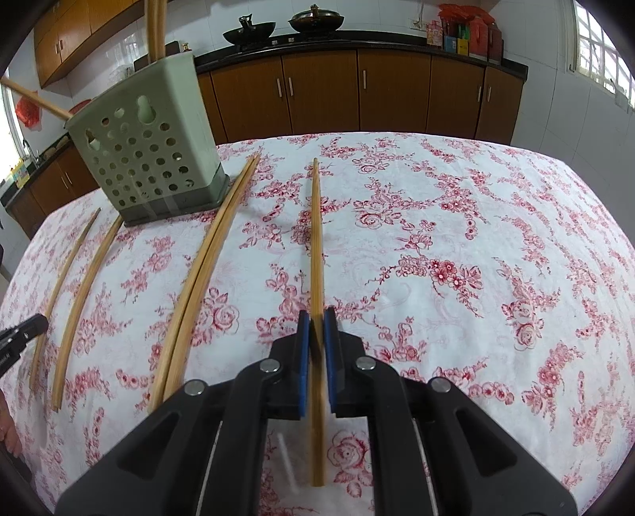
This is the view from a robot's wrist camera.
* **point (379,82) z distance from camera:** 100 cm
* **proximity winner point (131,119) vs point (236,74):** point (131,119)
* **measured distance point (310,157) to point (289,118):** 112 cm
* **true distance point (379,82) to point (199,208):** 126 cm
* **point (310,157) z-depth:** 25 cm
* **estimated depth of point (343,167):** 23 cm
